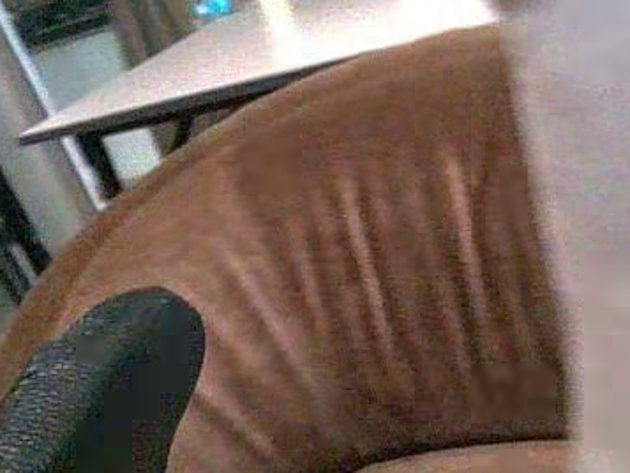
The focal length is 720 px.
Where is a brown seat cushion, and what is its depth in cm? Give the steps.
Pixel: (345, 230)
Edge pixels: (198, 141), (353, 470)
Span in pixels = sqrt((353 - 198)^2 + (470 - 141)^2) = 364 px
True span: about 37.0 cm
Depth = focal length * true span / span in pixels = 720 * 37.0 / 364 = 73.2 cm
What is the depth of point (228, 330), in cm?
67.2
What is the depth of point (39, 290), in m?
0.66
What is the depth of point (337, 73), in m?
0.72
